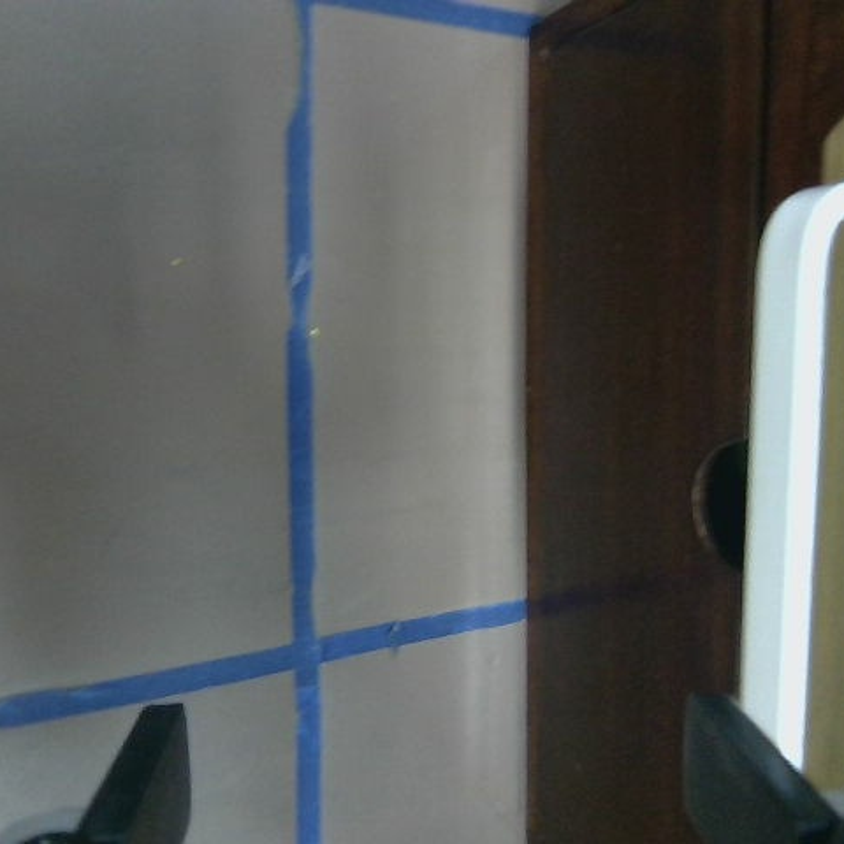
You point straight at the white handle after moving 8.4 centimeters right and 9.1 centimeters up.
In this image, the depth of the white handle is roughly 18.5 centimeters.
